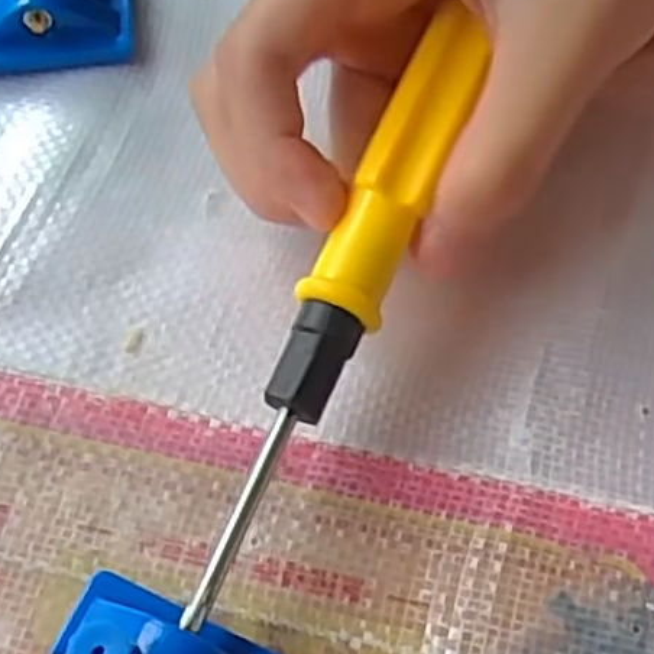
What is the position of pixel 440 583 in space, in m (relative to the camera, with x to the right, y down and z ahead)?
(0.022, 0.050, 0.187)

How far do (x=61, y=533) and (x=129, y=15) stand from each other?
0.134m

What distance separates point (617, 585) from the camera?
0.189m

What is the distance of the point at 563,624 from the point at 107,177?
0.141 m

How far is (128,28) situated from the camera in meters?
0.241

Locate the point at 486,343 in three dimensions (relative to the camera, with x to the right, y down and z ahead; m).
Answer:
(0.035, 0.004, 0.213)

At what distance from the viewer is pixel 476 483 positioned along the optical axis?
19.5 centimetres

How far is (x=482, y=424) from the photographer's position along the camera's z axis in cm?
20.3

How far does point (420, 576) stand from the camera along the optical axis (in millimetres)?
188

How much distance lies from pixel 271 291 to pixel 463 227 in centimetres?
4.7

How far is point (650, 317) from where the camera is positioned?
0.219 m

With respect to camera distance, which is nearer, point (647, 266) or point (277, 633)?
point (277, 633)

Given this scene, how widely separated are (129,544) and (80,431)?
1.02 inches

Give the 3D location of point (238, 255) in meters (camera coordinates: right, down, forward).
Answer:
(-0.021, -0.016, 0.221)

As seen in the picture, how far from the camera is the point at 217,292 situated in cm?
21.5

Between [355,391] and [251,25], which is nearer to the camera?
[251,25]

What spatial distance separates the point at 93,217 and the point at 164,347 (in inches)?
1.52

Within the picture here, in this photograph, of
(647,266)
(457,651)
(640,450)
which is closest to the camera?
(457,651)

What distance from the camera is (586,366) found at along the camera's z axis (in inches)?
8.33

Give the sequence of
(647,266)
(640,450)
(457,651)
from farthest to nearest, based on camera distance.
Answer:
(647,266) > (640,450) > (457,651)

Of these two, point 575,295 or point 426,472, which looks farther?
point 575,295

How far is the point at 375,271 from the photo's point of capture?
0.187m
